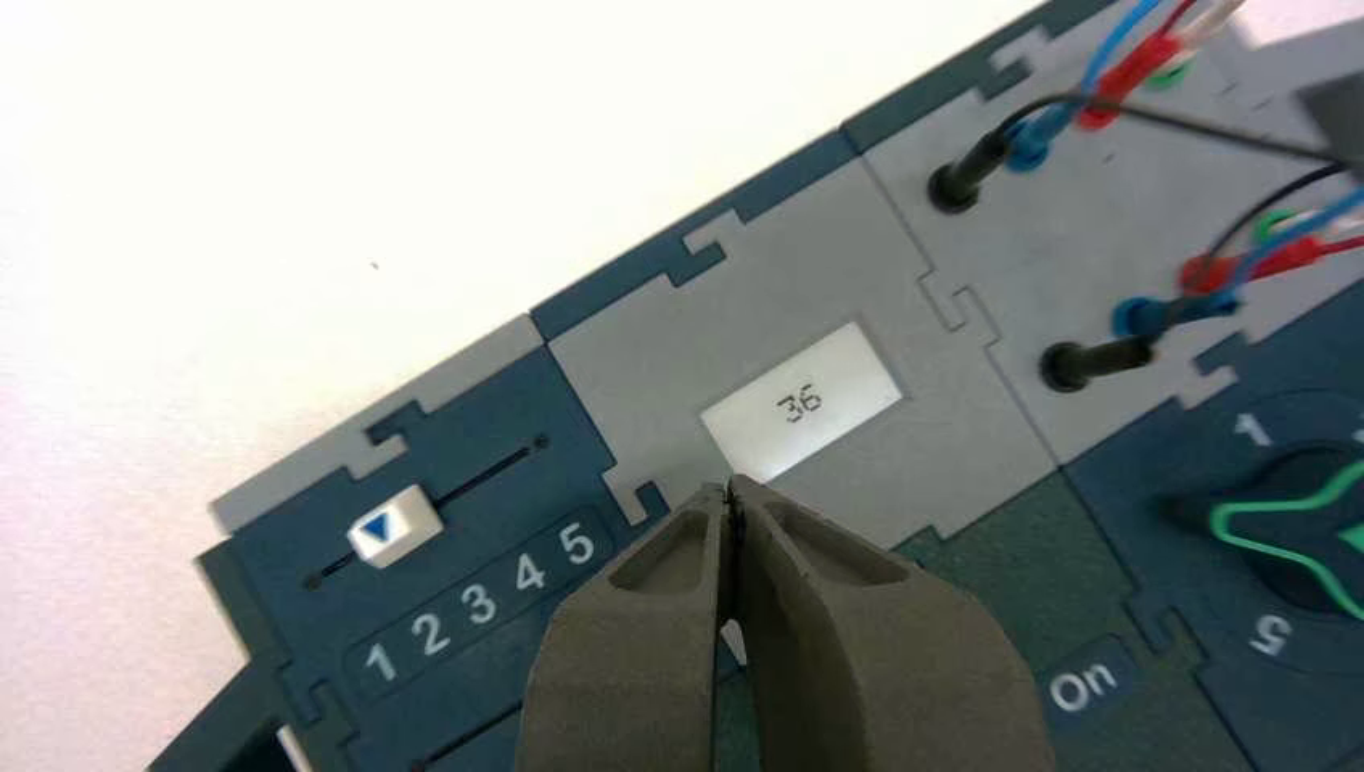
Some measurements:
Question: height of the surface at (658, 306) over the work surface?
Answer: About 0.087 m

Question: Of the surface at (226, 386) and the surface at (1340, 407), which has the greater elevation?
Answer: The surface at (1340, 407)

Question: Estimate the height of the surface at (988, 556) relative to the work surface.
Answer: About 0.087 m

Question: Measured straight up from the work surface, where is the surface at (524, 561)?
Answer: About 0.088 m

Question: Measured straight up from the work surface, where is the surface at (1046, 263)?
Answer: About 0.086 m

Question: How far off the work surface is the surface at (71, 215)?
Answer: About 0.000 m

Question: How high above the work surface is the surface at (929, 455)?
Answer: About 0.086 m

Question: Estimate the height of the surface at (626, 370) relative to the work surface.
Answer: About 0.087 m

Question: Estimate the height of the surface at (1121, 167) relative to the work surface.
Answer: About 0.086 m

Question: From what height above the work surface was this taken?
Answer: About 0.272 m

